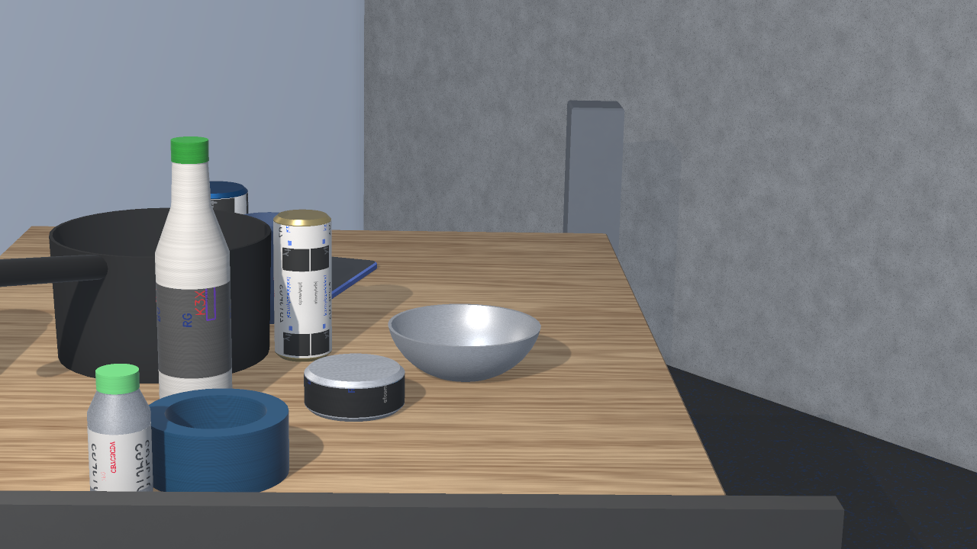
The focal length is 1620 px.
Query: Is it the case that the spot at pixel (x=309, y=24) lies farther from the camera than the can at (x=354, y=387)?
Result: yes
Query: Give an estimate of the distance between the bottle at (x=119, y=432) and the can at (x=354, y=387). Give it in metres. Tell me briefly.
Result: About 0.25 metres.
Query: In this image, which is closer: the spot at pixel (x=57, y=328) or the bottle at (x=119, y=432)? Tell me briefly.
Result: The bottle at (x=119, y=432), by the look of it.
